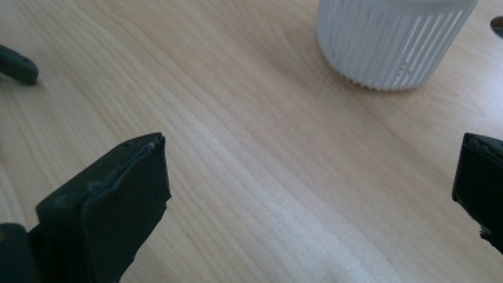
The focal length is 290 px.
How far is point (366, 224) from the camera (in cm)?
18.3
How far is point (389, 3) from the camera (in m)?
0.171
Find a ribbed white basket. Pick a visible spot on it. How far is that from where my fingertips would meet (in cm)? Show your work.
Where the fingertips would meet: pixel (306, 141), depth ≈ 11.2 cm
Ribbed white basket: pixel (395, 27), depth ≈ 18.5 cm
Forward = object depth - fingertip depth = 18.5 - 11.2 = 7.3 cm
Right of the fingertips ≈ 6.2 cm
Down from the fingertips ≈ -6.8 cm
Straight-line distance = √(forward² + right² + down²) = √(7.3² + 6.2² + (-6.8)²) = 11.7 cm
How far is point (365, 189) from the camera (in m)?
0.196
